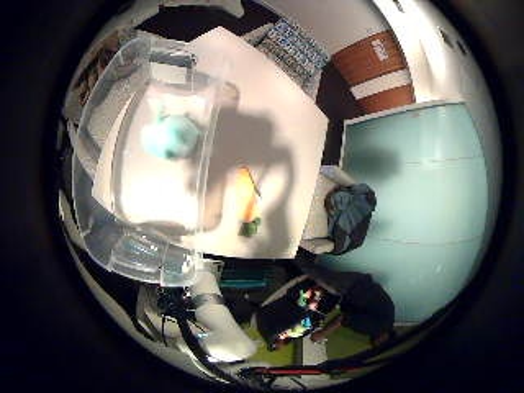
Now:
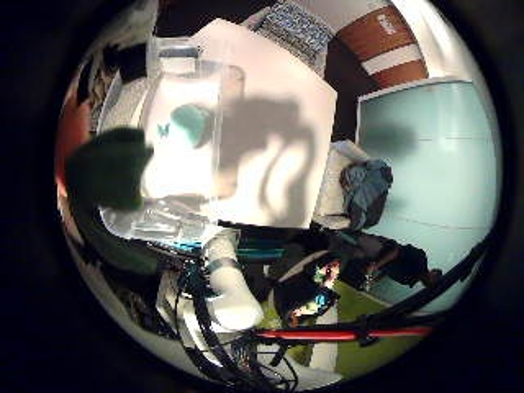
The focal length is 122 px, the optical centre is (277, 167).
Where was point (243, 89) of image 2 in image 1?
[237, 107]
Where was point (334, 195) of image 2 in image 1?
[319, 219]
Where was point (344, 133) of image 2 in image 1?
[328, 158]
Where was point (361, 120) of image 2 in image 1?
[345, 144]
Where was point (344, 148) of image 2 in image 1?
[330, 172]
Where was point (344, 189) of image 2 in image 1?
[328, 213]
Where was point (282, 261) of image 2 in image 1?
[263, 283]
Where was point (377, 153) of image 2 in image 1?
[361, 177]
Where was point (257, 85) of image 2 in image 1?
[252, 105]
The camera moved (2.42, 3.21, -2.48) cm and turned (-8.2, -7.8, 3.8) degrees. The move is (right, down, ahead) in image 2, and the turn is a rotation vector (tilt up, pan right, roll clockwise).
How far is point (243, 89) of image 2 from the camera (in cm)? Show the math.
Same point in image 1: (237, 107)
Lens distortion: too large to triangulate
Estimated depth: about 39.8 cm
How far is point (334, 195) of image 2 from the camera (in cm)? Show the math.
Same point in image 1: (319, 219)
Lens distortion: small
Without the rotation = (319, 219) rotated by (8.2, 7.8, -3.8) degrees = (339, 198)
Parallax in x = 339 - 334 = 5 px, too small to triangulate
Estimated depth: about 113.8 cm
